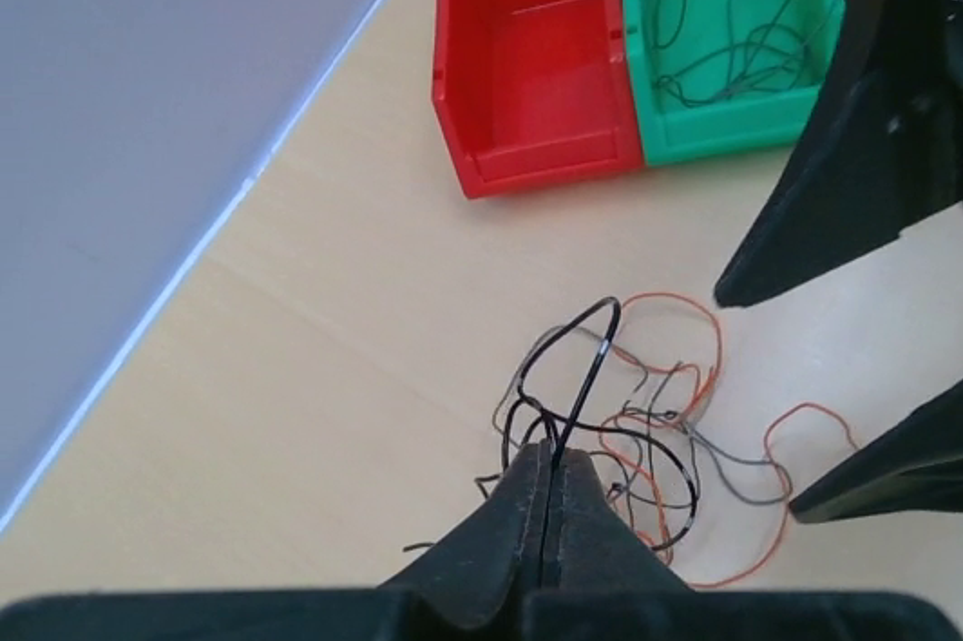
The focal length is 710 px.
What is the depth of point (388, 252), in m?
0.501
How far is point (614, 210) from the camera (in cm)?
46.7
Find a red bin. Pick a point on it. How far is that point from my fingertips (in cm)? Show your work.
Where the fingertips would meet: at (556, 458), depth ≈ 14.9 cm
Red bin: at (533, 86), depth ≈ 50.7 cm
Forward = object depth - fingertip depth = 50.7 - 14.9 = 35.8 cm
Right of the fingertips ≈ -3.1 cm
Down from the fingertips ≈ -22.8 cm
Total distance = sqrt(forward^2 + right^2 + down^2) = sqrt(35.8^2 + (-3.1)^2 + (-22.8)^2) = 42.6 cm
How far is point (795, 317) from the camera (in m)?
0.418
